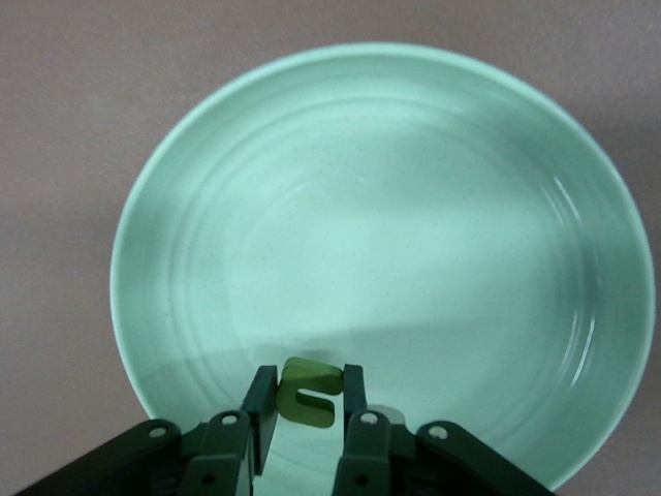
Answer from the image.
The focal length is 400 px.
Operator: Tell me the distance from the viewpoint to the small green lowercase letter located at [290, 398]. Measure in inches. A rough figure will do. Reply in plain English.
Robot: The small green lowercase letter located at [290, 398] is at a depth of 6 in.
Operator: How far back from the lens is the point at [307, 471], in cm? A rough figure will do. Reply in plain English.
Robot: From where the picture was taken, the point at [307, 471] is about 19 cm away.
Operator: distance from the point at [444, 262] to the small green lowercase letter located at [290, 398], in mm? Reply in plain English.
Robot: The Euclidean distance from the point at [444, 262] to the small green lowercase letter located at [290, 398] measures 80 mm.
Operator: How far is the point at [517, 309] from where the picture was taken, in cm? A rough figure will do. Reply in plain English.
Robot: From the lens, the point at [517, 309] is about 16 cm away.
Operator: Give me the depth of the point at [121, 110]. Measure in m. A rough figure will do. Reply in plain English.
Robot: Looking through the camera, the point at [121, 110] is about 0.16 m away.
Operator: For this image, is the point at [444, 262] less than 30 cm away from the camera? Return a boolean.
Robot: True
